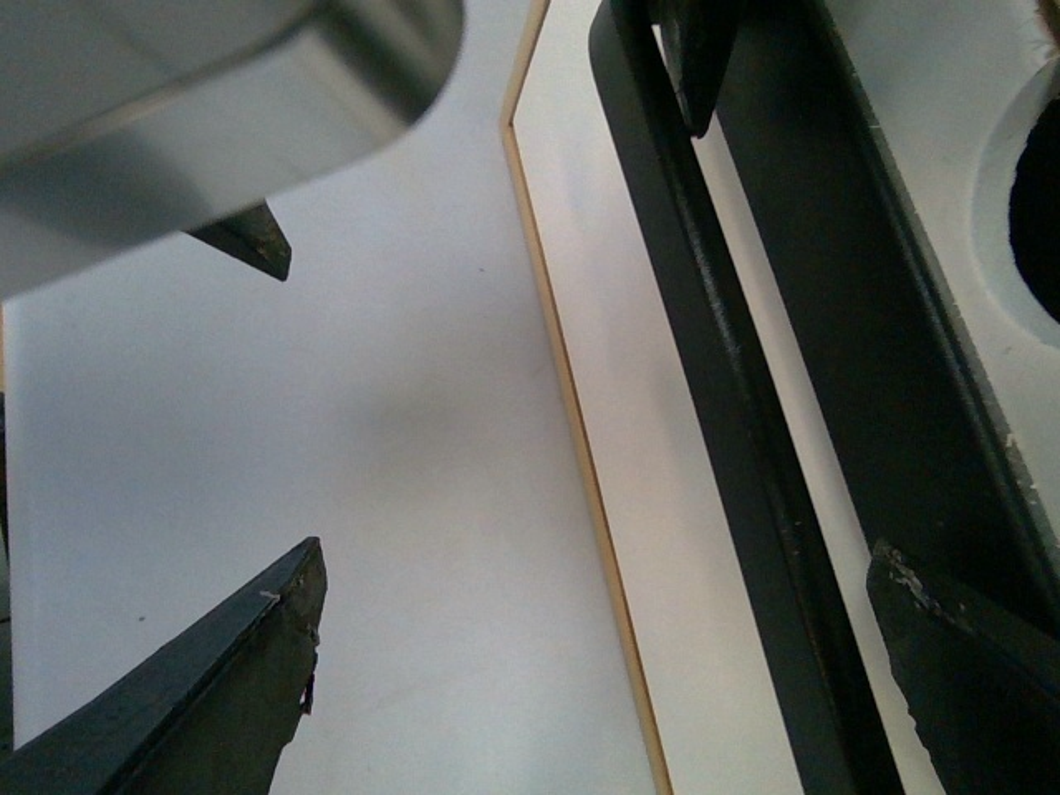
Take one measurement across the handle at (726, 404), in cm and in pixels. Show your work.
Actual span ≈ 1.2 cm
Endpoints: (697, 414), (773, 390)
Apparent span = √((773 - 697)² + (414 - 390)²) = 80 px
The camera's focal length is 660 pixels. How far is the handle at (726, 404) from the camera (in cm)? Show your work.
Distance = focal length · actual span / apparent span = 660 · 1.2 / 80 = 9.9 cm
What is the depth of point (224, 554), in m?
0.221
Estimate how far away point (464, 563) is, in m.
0.239
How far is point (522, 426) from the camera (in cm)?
26.0
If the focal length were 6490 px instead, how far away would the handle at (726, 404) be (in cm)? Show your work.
Distance = focal length · actual span / apparent span = 6490 · 1.2 / 80 = 97.3 cm
